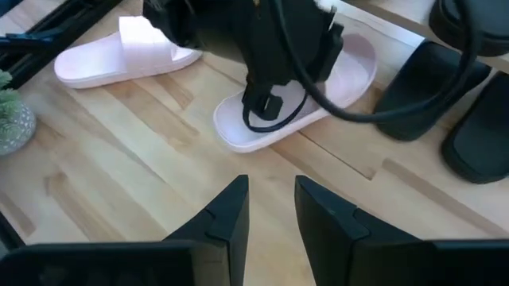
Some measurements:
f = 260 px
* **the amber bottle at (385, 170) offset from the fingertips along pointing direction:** Not in view.
* **end effector to the pink slide at (294, 94) axial:** 23.2 cm.
